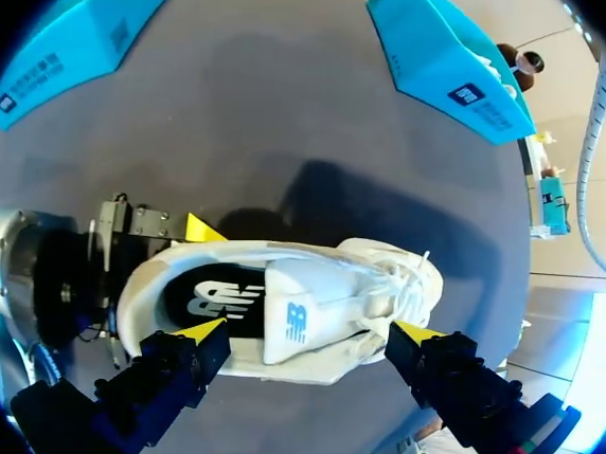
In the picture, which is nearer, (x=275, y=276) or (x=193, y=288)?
(x=275, y=276)

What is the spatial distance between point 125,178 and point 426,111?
1.406ft

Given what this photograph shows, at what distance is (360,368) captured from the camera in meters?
0.232

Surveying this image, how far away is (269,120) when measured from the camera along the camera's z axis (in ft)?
0.713

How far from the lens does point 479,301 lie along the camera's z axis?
0.322 meters

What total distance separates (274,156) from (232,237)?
0.091 metres

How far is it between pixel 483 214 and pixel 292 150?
0.385 meters

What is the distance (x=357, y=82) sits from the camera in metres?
0.257

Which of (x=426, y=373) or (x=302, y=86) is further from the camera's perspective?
(x=302, y=86)

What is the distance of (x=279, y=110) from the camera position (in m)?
0.221

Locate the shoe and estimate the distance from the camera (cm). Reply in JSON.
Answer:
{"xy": [219, 272], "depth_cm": 15.7}

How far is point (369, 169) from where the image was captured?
25.0cm

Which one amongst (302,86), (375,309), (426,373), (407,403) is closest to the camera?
(426,373)

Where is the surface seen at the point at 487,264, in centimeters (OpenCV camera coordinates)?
(37.6, 6.8, 33.5)

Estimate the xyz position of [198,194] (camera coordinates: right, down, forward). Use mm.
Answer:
(-98, -32, 192)

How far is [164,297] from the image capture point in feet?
0.453

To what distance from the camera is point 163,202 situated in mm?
181

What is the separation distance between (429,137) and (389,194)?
14.5cm
